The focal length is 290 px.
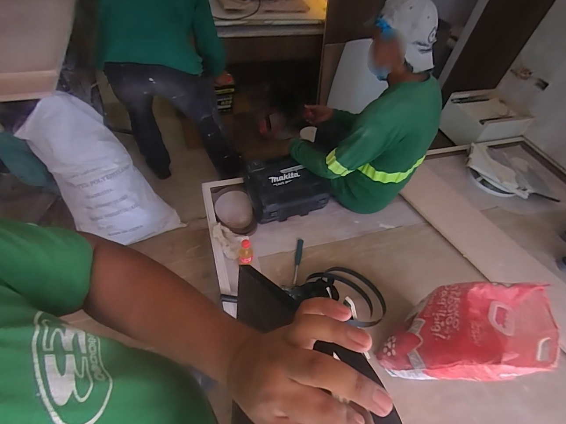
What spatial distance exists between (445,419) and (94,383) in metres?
1.052

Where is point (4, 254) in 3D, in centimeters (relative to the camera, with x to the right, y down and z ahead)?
(-22.6, 3.5, 23.5)

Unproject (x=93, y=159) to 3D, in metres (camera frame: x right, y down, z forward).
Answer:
(-0.814, -0.227, 1.240)

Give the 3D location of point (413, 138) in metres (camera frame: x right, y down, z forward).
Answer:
(0.471, -0.266, 1.039)

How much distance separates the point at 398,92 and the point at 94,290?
96.1 cm

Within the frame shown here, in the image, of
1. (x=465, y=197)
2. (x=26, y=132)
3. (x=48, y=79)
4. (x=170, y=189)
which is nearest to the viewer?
(x=48, y=79)

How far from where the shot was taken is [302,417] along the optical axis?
213 mm

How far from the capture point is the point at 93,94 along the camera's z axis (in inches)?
54.77

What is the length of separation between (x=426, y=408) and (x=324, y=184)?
2.849 ft

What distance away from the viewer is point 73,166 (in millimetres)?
1224

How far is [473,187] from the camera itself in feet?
4.941

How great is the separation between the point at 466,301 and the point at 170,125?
173.8 cm

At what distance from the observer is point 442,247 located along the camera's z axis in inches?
49.68

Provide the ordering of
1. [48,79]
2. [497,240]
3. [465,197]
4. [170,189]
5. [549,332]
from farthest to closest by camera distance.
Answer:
[170,189] → [465,197] → [497,240] → [48,79] → [549,332]

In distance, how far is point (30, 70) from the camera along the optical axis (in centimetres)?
95.5

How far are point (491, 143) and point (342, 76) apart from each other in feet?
3.216

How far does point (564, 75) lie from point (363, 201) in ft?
4.488

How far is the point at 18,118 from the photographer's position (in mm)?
1232

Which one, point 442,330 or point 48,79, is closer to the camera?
point 442,330

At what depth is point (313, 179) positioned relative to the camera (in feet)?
4.187

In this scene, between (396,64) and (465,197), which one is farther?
(465,197)

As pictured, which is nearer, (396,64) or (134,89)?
(396,64)

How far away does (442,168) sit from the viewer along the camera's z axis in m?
1.606
